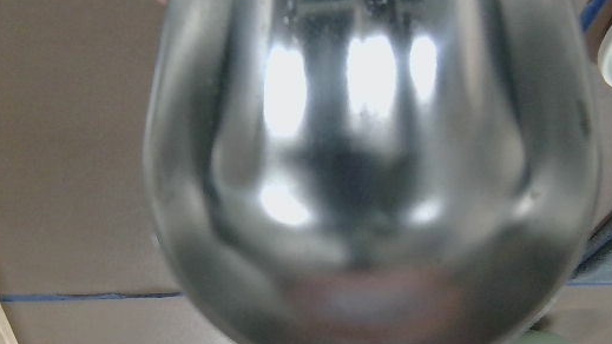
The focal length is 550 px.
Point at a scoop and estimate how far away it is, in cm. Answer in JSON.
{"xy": [370, 147], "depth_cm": 10.4}
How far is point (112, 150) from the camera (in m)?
0.313
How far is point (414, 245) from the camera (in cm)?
10.7
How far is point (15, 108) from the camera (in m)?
0.280
